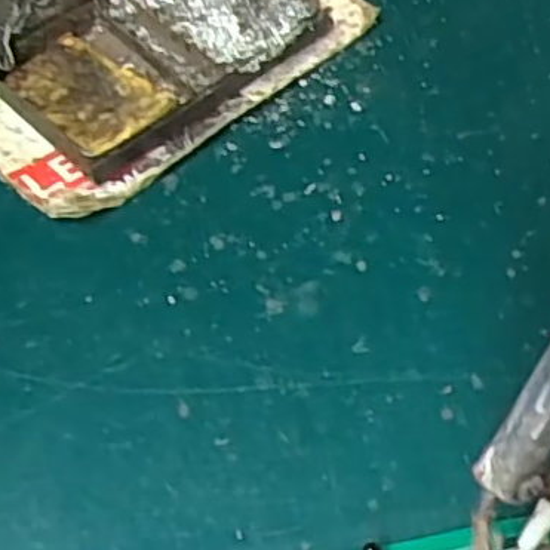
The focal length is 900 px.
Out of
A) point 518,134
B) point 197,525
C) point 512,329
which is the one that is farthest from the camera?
point 518,134

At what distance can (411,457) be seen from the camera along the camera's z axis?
0.803 ft

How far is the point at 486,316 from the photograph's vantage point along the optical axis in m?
0.268

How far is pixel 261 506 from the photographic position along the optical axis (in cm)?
24.0

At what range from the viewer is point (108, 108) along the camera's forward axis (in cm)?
31.1

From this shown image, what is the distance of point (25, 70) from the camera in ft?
1.050

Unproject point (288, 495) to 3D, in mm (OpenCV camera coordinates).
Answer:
(4, 58, 241)

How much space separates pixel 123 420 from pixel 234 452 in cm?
3.3

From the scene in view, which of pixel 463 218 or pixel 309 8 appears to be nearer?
pixel 463 218

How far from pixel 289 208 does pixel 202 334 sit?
5.4cm

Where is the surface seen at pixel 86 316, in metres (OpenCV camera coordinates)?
(-0.056, 0.012, 0.276)

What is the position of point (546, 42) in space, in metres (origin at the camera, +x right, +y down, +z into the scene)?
(0.104, -0.089, 0.333)

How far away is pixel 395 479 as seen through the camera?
242 mm

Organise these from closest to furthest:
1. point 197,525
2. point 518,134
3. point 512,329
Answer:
point 197,525
point 512,329
point 518,134

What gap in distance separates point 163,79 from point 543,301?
154 mm

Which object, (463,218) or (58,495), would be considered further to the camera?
(463,218)

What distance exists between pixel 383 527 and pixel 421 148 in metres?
0.132

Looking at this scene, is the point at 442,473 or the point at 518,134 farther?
the point at 518,134

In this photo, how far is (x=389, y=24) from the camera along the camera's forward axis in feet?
1.121

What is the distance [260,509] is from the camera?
239 millimetres

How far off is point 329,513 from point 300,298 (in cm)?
6.7

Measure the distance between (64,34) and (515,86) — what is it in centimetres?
16.6

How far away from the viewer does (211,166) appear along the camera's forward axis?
1.011ft
